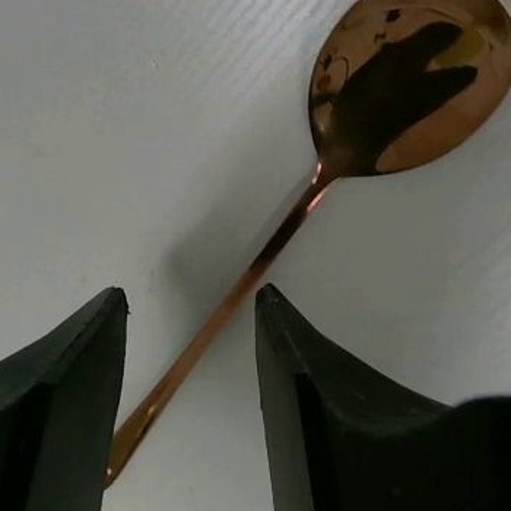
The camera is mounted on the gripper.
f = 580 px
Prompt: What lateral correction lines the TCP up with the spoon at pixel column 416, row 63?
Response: Right: 2.0 in.

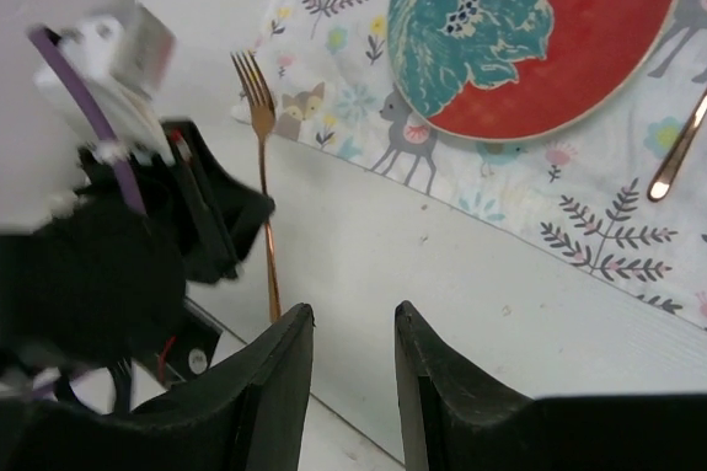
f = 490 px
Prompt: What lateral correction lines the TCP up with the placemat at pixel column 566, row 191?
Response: Right: 5.8 in.

